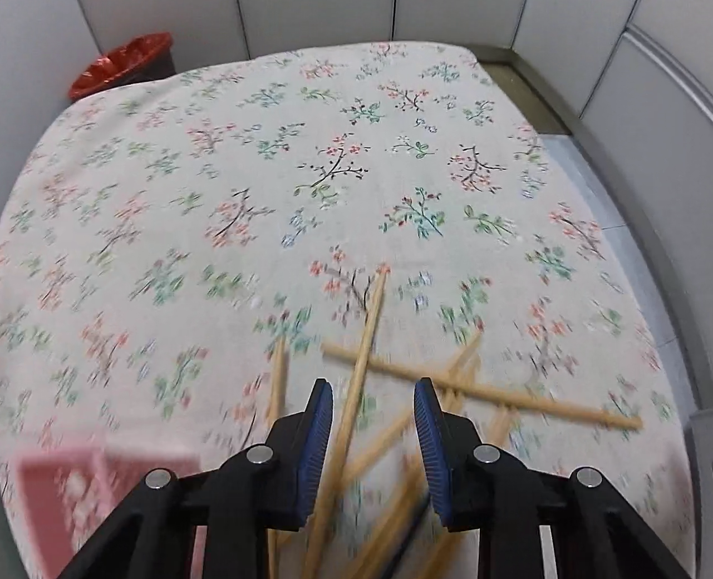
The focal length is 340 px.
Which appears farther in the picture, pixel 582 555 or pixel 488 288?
pixel 488 288

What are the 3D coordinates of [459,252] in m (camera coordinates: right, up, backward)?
(0.073, 0.027, -0.236)

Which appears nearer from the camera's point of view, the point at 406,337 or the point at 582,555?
the point at 582,555

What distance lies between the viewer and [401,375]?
0.202 m

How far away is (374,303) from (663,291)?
76.6 centimetres

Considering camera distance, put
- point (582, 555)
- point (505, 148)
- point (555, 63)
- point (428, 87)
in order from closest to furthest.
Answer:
point (582, 555) < point (505, 148) < point (428, 87) < point (555, 63)

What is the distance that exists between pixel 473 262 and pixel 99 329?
0.956 ft

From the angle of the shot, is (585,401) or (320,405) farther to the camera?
(585,401)

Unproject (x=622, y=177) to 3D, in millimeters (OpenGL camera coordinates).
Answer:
(616, 274, -593)

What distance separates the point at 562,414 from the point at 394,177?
0.216 m

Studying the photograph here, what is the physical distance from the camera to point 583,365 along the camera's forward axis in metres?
0.197

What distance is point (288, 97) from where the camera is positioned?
1.016 ft

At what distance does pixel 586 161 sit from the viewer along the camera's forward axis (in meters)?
0.715

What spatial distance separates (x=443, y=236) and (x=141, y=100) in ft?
1.298

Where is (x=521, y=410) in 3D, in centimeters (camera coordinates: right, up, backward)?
(10.3, -7.6, -18.8)

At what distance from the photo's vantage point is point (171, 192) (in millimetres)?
264

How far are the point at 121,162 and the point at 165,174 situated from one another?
7.6 centimetres

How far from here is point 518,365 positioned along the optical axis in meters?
0.201

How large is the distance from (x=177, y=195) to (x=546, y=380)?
0.322 metres

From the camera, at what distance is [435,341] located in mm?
211

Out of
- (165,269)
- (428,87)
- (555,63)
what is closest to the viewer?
(165,269)

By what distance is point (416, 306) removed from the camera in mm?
221

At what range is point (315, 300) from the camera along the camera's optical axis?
224 mm
